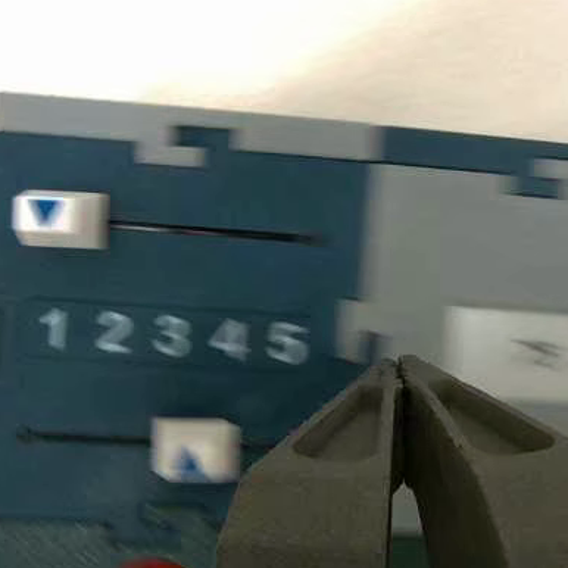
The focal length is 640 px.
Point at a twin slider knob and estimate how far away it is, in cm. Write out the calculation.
Location: (196, 451)
Opposite edges: (150, 451), (240, 451)
Size in pixels = 240 - 150 = 90 px
Real size ≈ 2.2 cm
Depth = focal length × real size / size in pixels = 640 × 2.2 / 90 = 15.6 cm
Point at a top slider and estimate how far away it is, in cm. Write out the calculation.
Location: (61, 217)
Opposite edges: (59, 248), (61, 192)
Size in pixels = √((61 - 59)² + (248 - 192)²) = 56 px
Real size ≈ 1.4 cm
Depth = focal length × real size / size in pixels = 640 × 1.4 / 56 = 16.0 cm
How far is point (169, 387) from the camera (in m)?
0.164
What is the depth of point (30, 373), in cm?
16.1
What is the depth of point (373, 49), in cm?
25.8
